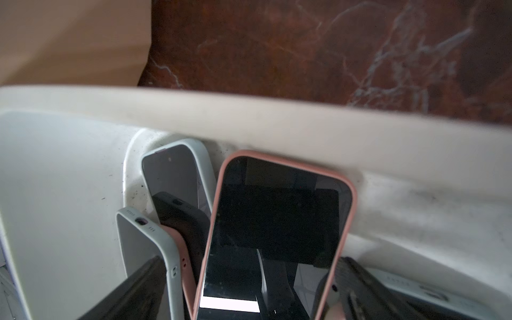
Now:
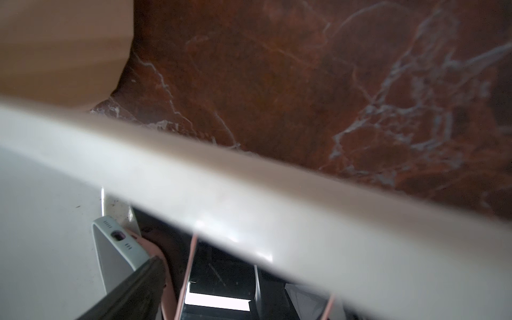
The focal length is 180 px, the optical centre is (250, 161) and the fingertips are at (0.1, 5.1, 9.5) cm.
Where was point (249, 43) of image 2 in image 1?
[253, 43]
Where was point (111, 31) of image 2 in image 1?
[134, 40]
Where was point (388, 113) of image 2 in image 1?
[375, 94]
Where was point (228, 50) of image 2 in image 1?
[235, 50]
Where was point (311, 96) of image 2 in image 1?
[309, 85]
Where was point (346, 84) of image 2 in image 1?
[337, 72]
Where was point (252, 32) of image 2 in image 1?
[255, 34]
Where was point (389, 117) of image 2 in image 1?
[376, 97]
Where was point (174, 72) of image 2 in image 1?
[187, 72]
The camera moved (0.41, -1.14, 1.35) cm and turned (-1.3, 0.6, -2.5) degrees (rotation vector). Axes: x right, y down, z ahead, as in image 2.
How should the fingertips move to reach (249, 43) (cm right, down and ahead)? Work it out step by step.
Match in image 1: (253, 43)
Lens distortion: small
Corrected for the turn = (253, 43) rotated by (1.3, -0.6, 2.5) degrees = (256, 37)
Shift in x = 256 − 249 = 7 px, too small to triangulate
Depth ≈ 9.0 cm
Right of the camera ≈ 0.0 cm
Down from the camera ≈ -5.5 cm
Offset = (right, down, depth) − fingertips = (0.0, -5.5, 9.0) − (0.1, 5.1, 9.5) = (-0.1, -10.6, -0.5) cm
Between the fingers? no
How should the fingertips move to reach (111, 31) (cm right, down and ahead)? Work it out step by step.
Match in image 1: (134, 40)
Lens distortion: small
Corrected for the turn = (134, 40) rotated by (1.3, -0.6, 2.5) degrees = (135, 28)
Shift in x = 135 − 111 = 24 px
Pixels from centre = 135 − 250 = -115 px
Depth = (focal length × move right − pixels from centre × move ahead) ÷ shift = (180 × 0.41 − (-115) × 1.35) ÷ 24 = (73.8 − (-155.25)) ÷ 24 = 229.05 ÷ 24 = 9.5 cm
Right of the camera ≈ -7.4 cm
Down from the camera ≈ -6.4 cm
Offset = (right, down, depth) − fingertips = (-7.4, -6.4, 9.5) − (0.1, 5.1, 9.5) = (-7.5, -11.5, 0.0) cm
Between the fingers? no
